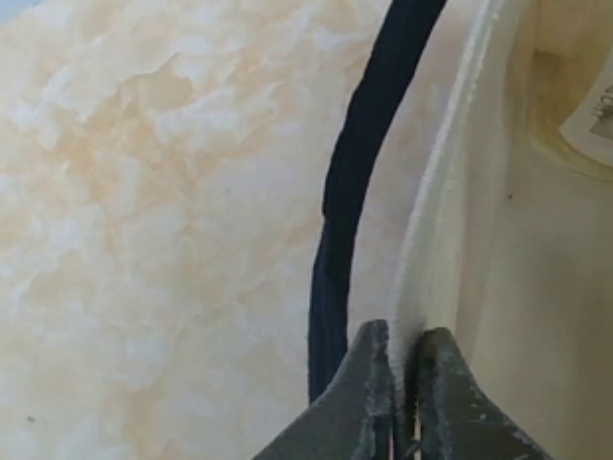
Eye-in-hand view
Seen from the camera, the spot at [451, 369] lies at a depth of 4.6 in.
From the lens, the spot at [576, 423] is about 13.6 in away.
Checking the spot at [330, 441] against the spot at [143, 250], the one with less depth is the spot at [330, 441].
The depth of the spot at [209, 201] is 15.4 in.
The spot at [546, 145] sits 15.1 in from the camera.
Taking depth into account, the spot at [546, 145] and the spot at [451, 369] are 11.5 in apart.
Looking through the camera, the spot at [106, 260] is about 15.2 in away.
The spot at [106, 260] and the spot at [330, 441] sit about 12.2 in from each other.
